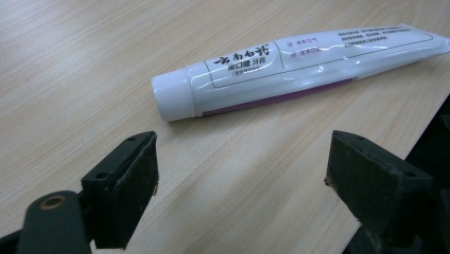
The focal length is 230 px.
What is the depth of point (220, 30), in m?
0.180
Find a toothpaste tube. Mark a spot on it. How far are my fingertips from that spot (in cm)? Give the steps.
Where the fingertips would meet: at (244, 142), depth: about 11.4 cm
Toothpaste tube: at (296, 68), depth: about 13.7 cm
Forward = object depth - fingertip depth = 13.7 - 11.4 = 2.3 cm
Right of the fingertips: about 3.3 cm
Down from the fingertips: about -4.3 cm
Total distance = sqrt(forward^2 + right^2 + down^2) = sqrt(2.3^2 + 3.3^2 + (-4.3)^2) = 5.9 cm
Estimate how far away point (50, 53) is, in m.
0.167
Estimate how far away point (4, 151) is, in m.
0.131
